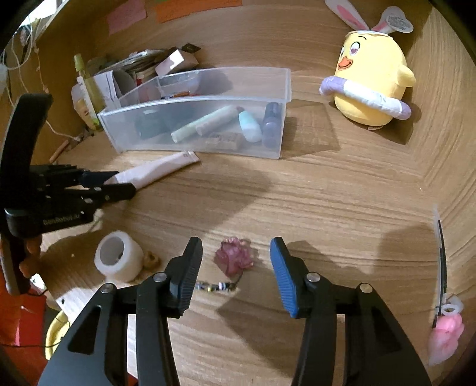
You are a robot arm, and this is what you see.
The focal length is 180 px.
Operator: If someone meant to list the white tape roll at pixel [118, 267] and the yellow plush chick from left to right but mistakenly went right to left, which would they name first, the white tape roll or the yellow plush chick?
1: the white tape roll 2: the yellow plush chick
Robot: 2
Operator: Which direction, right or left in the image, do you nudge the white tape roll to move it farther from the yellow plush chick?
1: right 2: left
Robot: 2
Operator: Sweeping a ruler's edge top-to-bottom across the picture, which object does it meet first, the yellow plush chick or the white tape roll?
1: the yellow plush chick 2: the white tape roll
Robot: 1
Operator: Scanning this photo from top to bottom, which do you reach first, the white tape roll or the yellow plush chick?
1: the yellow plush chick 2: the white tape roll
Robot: 1
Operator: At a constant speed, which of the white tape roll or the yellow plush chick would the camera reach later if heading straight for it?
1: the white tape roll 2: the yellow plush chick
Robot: 2
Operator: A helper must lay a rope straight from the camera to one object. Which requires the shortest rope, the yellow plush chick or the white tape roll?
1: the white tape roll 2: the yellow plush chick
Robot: 1
